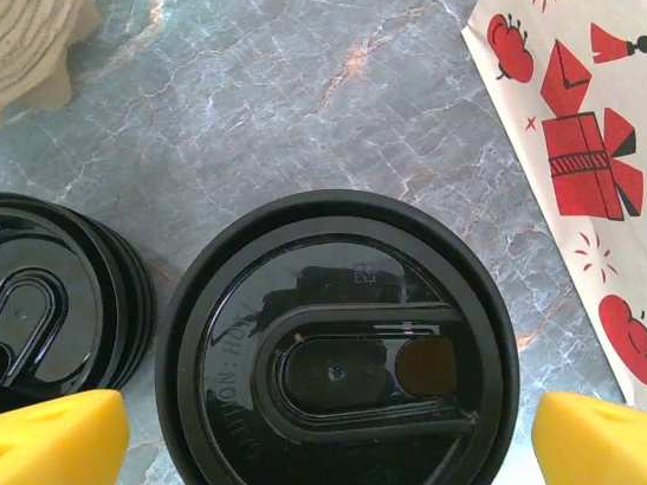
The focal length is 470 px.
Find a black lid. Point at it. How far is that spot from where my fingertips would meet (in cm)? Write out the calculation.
Where the fingertips would meet: pixel (329, 413), depth ~ 9.4 cm
Black lid: pixel (382, 428), depth ~ 10.3 cm
Ahead = object depth - fingertip depth = 10.3 - 9.4 = 0.9 cm
Right of the fingertips ~ 1.2 cm
Down from the fingertips ~ 0.7 cm
Straight-line distance = sqrt(ahead**2 + right**2 + down**2) = sqrt(0.9**2 + 1.2**2 + 0.7**2) = 1.7 cm
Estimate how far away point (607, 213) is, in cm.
19.3
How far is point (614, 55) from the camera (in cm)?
15.7
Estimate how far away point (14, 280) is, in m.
0.179
